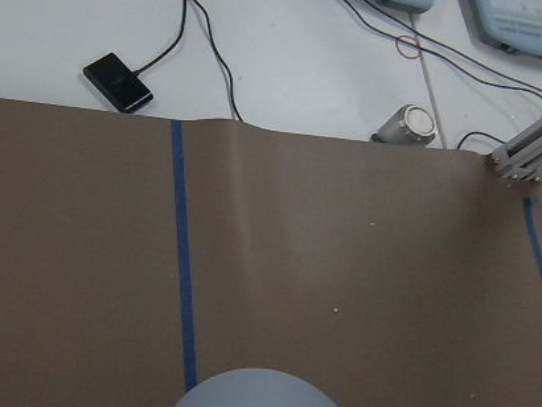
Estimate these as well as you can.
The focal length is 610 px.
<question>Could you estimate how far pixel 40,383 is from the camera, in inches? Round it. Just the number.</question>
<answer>17</answer>
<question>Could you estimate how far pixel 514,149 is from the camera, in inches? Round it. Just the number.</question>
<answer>27</answer>
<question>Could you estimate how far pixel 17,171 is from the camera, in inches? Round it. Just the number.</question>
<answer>20</answer>
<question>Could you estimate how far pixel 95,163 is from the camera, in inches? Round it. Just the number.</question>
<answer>21</answer>
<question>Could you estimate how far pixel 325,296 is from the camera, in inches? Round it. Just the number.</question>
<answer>22</answer>
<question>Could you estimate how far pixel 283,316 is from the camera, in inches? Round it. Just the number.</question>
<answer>21</answer>
